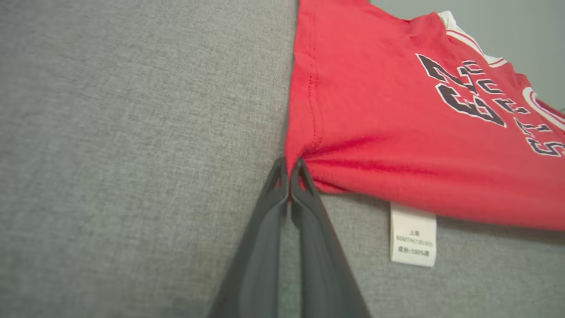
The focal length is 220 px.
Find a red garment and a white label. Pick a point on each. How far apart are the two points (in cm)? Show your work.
Red garment: at (424, 130), depth ≈ 15.3 cm
White label: at (412, 222), depth ≈ 11.4 cm
Offset across the image ≈ 6.2 cm
Depth offset = 15.3 - 11.4 = 3.9 cm
Straight-line distance = √(offset across the image² + depth offset²) = √(6.2² + 3.9²) = 7.3 cm
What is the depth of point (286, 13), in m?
0.192
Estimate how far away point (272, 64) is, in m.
0.145
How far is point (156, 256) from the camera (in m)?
0.078
